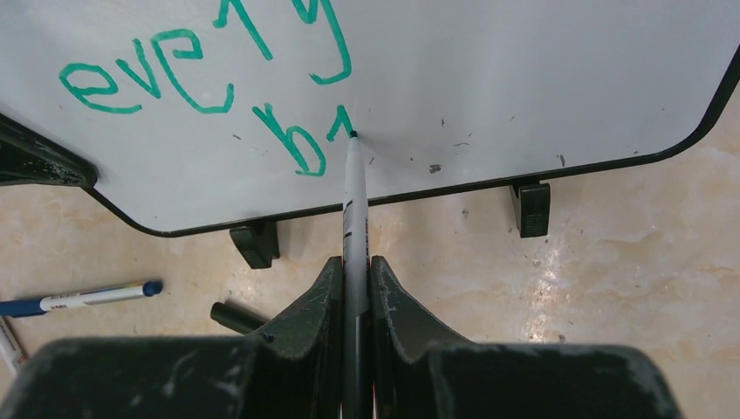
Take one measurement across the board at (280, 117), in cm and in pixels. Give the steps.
True size ≈ 30.4 cm
Edge pixels: (9, 117), (716, 117)
Apparent size = 716 − 9 = 707 px
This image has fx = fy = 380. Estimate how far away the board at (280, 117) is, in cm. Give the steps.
Distance from the camera = focal length × true size ÷ apparent size = 380 × 30.4 ÷ 707 = 16.3 cm
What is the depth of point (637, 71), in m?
0.141
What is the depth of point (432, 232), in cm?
21.6
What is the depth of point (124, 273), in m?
0.267
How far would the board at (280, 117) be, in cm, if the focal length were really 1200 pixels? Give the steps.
Distance from the camera = focal length × true size ÷ apparent size = 1200 × 30.4 ÷ 707 = 51.6 cm
